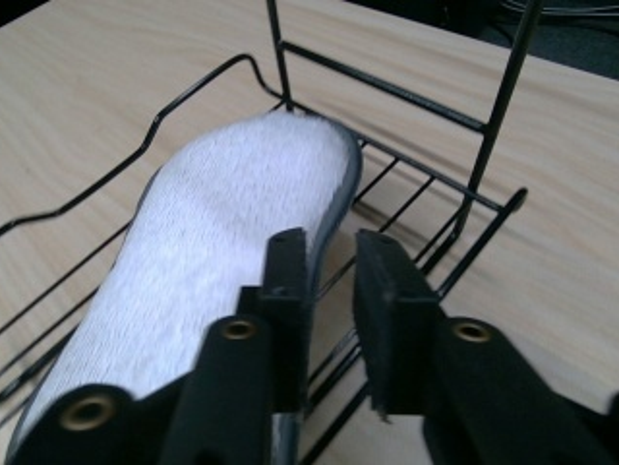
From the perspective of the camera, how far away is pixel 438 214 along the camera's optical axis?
203mm

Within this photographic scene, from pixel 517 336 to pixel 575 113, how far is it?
0.134m

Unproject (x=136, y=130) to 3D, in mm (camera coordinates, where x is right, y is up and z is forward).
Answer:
(-113, 66, 269)

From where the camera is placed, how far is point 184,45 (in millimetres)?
321

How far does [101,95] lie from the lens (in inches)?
11.67

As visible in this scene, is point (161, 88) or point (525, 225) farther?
point (161, 88)

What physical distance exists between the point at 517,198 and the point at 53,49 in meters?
0.382

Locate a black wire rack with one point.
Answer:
[159,121]

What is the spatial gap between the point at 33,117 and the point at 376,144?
257 millimetres

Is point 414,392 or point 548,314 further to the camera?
point 548,314

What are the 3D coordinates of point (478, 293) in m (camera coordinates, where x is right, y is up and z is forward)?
(0.070, -0.025, 0.179)

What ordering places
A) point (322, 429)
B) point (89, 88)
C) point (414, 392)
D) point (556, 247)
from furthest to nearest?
point (89, 88)
point (556, 247)
point (322, 429)
point (414, 392)

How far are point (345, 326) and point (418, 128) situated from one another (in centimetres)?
12.3

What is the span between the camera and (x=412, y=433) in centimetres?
15.2

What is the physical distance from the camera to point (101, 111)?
0.286 meters

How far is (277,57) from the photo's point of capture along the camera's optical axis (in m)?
0.195

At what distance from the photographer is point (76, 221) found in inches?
9.06

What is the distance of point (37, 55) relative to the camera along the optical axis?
13.61 inches
